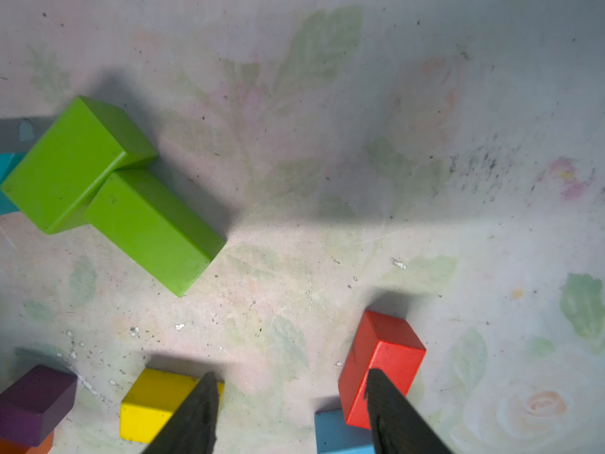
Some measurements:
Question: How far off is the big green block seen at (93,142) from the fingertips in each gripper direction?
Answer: left: 8.8 cm / up: 7.0 cm / forward: 5.7 cm

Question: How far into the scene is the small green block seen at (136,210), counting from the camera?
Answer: 12.5 cm

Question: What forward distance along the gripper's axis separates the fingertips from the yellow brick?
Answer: 4.2 cm

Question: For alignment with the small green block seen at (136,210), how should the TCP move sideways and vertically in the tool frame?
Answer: left: 7.4 cm / up: 4.1 cm

